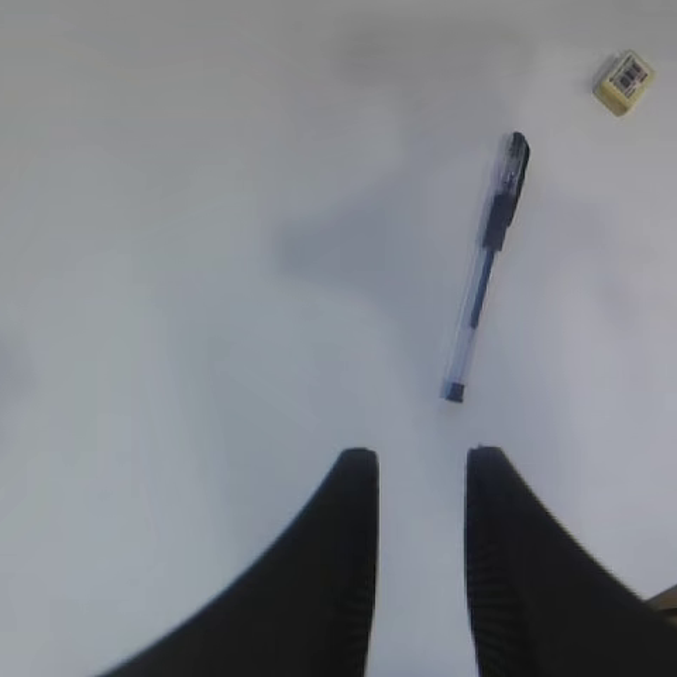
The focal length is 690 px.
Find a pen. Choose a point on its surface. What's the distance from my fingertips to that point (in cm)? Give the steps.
Where the fingertips would meet: pixel (423, 498), depth ≈ 12.0 cm
Pen: pixel (515, 158), depth ≈ 37.1 cm
Ahead = object depth - fingertip depth = 37.1 - 12.0 = 25.1 cm
Right of the fingertips ≈ 5.4 cm
Down from the fingertips ≈ -11.6 cm
Straight-line distance = sqrt(ahead^2 + right^2 + down^2) = sqrt(25.1^2 + 5.4^2 + (-11.6)^2) = 28.2 cm
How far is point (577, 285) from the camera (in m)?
0.376
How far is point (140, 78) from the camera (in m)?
0.325
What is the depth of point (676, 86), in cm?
42.0
